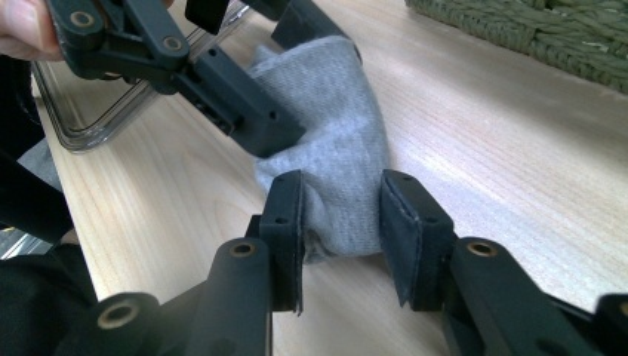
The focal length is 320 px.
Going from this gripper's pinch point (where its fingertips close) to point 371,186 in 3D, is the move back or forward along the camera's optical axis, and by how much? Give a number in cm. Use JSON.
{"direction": "back", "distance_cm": 2.2}

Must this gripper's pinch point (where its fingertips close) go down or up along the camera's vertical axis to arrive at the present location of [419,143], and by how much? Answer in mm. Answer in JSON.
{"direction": "up", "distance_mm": 22}

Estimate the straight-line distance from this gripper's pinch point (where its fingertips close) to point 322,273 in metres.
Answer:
0.028

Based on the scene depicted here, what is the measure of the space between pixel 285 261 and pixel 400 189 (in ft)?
0.114

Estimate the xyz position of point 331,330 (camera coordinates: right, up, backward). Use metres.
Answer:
(0.006, -0.051, -0.108)

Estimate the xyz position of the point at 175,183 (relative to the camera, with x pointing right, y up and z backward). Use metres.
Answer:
(-0.069, -0.003, -0.161)

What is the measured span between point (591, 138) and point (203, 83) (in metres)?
0.126

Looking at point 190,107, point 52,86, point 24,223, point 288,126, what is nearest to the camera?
point 288,126

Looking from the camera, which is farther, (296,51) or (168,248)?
(168,248)

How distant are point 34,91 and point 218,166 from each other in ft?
0.677

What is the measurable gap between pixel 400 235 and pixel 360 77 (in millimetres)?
47

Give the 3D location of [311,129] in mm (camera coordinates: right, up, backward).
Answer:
(0, 14, -96)

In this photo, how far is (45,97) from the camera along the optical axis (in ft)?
0.773

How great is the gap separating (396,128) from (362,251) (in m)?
0.062

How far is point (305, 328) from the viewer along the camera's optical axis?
0.363ft

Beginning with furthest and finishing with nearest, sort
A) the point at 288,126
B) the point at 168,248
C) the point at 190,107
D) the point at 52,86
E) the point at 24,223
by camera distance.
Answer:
1. the point at 24,223
2. the point at 52,86
3. the point at 190,107
4. the point at 168,248
5. the point at 288,126

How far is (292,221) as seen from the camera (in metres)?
0.069

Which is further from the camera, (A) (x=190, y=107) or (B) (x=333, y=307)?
(A) (x=190, y=107)

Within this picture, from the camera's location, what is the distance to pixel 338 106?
0.095 m

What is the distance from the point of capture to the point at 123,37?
0.307 feet

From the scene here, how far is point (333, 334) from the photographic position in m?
0.107

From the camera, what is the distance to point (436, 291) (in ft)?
0.234

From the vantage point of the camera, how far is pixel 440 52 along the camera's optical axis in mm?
139

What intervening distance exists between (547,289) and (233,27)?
0.203 metres

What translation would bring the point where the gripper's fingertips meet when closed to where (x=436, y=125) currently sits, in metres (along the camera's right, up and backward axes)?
(0.039, 0.029, -0.013)

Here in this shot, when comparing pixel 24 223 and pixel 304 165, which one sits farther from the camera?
pixel 24 223

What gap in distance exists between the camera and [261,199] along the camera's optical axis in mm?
139
